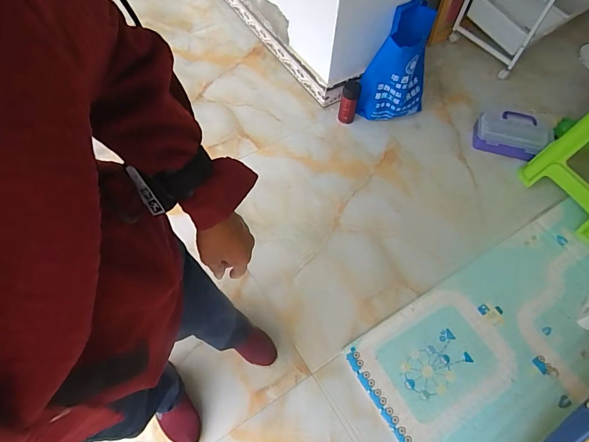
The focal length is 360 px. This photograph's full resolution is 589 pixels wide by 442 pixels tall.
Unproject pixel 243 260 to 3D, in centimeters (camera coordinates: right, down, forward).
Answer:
(-6.4, 4.9, 45.3)

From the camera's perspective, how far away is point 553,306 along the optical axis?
1.170 metres

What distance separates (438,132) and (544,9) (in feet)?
2.253

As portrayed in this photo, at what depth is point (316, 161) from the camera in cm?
144.6

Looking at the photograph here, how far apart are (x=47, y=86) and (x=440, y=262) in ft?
4.125

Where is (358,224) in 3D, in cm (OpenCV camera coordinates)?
(23.4, 1.3, 132.1)

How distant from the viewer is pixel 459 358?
1084mm

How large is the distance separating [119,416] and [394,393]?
2.670 feet

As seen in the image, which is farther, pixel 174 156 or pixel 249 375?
pixel 249 375

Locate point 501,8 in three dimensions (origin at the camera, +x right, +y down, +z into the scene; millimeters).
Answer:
(947, -972, 1646)

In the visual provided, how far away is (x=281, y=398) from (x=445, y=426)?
459 mm

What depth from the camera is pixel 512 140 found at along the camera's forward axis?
1444 millimetres

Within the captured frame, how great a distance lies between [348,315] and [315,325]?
0.111 metres

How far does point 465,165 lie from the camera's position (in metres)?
1.490

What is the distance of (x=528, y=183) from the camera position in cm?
143.2

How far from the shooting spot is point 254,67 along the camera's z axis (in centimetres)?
177.6

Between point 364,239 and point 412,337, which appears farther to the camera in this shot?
point 364,239

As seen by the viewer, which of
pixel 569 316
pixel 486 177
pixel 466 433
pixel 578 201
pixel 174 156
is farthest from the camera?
pixel 486 177

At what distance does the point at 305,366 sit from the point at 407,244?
54.4cm

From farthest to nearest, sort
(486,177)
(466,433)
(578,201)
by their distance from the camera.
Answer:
(486,177), (578,201), (466,433)

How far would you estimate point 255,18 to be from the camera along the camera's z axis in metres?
1.745

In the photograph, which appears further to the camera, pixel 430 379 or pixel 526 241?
pixel 526 241

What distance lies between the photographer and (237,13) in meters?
1.851
